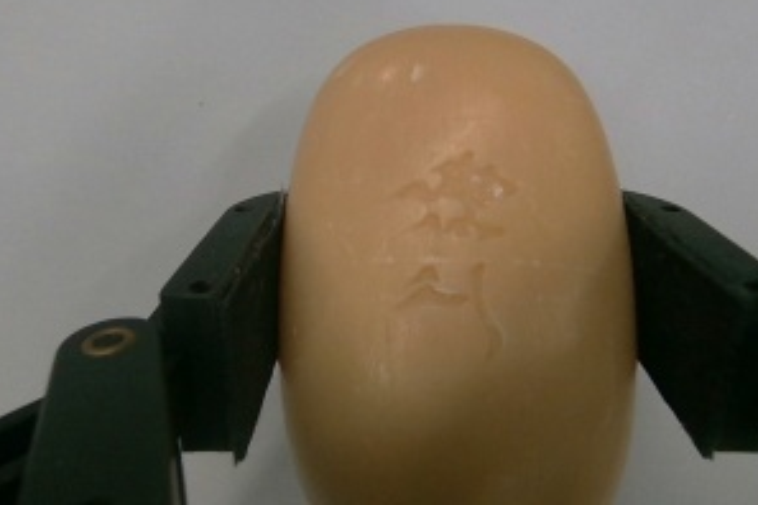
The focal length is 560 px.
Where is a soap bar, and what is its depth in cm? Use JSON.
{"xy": [460, 304], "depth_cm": 7.4}
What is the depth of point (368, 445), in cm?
7.3
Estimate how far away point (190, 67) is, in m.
0.155
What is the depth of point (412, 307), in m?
0.074
